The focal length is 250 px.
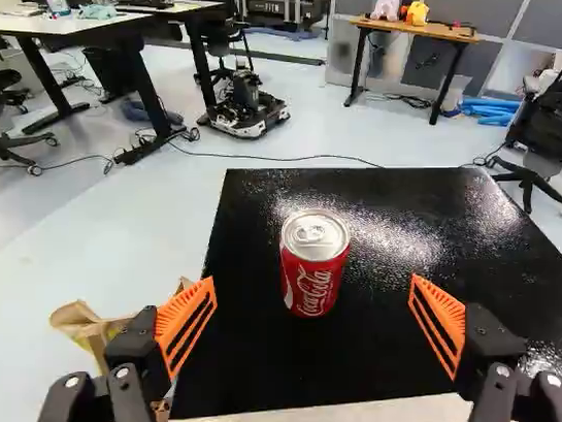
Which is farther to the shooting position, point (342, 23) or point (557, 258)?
point (342, 23)

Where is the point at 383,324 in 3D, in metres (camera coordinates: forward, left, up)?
(0.236, -0.105, -0.117)

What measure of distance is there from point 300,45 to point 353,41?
6.110 feet

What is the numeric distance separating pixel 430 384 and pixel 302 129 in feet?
7.356

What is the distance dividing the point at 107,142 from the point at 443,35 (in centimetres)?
278.8

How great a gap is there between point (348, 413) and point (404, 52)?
10.385 ft

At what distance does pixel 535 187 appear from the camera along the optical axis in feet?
5.205

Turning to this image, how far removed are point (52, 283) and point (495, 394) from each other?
1.626 m

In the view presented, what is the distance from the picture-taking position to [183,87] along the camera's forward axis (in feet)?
9.786

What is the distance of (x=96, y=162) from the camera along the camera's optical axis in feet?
6.326

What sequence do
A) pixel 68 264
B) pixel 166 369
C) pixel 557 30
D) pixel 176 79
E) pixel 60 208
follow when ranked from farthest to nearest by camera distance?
pixel 176 79
pixel 557 30
pixel 60 208
pixel 68 264
pixel 166 369

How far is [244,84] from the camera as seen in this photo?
6.647 ft

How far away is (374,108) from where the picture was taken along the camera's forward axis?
2576 millimetres

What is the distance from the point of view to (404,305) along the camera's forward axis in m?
0.249

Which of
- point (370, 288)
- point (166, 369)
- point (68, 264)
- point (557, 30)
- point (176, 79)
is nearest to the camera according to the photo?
point (166, 369)

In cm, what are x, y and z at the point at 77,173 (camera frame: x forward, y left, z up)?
(184.4, 136.2, 24.3)

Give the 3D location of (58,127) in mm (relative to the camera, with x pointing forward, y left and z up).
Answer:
(2353, 1886, 704)

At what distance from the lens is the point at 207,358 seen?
22.5cm

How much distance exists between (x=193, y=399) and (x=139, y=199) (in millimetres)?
1634

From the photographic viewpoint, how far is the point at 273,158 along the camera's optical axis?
1.925 metres

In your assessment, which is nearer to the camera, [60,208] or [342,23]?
[60,208]

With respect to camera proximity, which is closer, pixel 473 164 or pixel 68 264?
pixel 68 264

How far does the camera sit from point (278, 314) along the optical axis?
25.1cm
